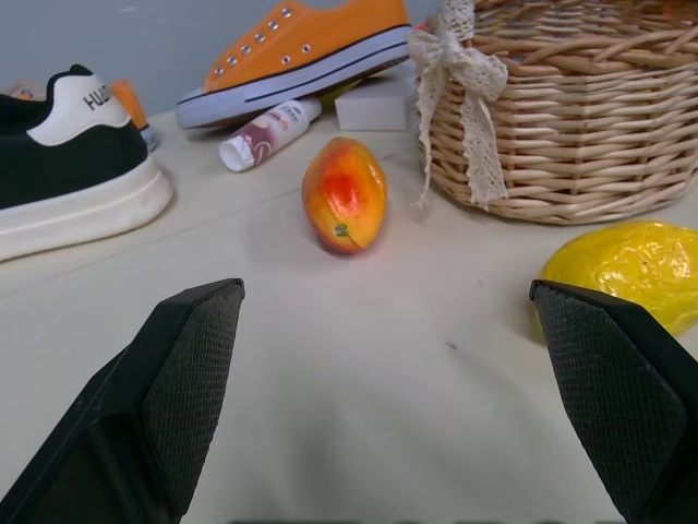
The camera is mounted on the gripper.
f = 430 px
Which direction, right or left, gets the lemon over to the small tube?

Left

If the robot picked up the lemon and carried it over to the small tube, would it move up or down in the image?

Up

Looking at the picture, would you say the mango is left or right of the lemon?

Left

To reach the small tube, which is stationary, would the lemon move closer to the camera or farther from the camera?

Farther

